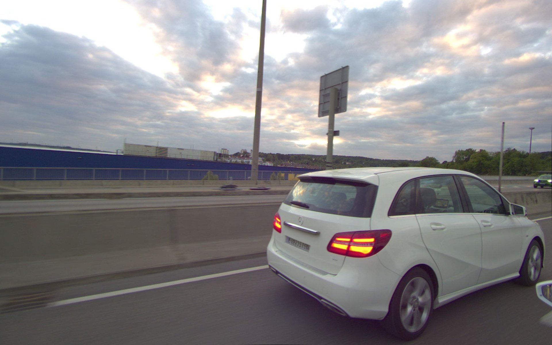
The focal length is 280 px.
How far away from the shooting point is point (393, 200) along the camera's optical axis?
2.68m

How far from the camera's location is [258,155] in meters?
32.3

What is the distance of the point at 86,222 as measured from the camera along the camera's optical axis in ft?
14.1

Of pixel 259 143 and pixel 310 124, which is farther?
pixel 259 143

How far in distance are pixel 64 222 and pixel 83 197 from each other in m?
8.75

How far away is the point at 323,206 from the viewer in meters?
2.16

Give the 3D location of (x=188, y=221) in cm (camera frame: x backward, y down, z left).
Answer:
(-509, 81, 162)

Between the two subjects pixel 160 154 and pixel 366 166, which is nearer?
pixel 366 166

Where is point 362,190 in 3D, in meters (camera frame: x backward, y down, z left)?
(-2.56, 0.14, -0.77)

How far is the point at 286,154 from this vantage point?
2339 millimetres

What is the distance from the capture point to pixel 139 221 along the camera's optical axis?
15.2 ft

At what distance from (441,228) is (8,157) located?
186 feet

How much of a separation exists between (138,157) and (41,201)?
143 feet

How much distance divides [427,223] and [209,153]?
2768 inches

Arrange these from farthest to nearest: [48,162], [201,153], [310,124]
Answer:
[201,153]
[48,162]
[310,124]

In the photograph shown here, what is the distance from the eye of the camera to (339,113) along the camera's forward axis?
1959cm

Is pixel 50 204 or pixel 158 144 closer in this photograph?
pixel 50 204

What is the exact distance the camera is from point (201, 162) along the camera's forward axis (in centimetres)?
5687

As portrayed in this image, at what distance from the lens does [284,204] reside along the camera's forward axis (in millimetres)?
2084

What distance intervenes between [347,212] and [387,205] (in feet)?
1.76

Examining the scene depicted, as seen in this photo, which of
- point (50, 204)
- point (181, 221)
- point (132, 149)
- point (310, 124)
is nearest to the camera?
point (310, 124)

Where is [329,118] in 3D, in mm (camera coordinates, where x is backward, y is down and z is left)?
(-19514, -3728, -3558)

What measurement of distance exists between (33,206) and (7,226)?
6701 mm
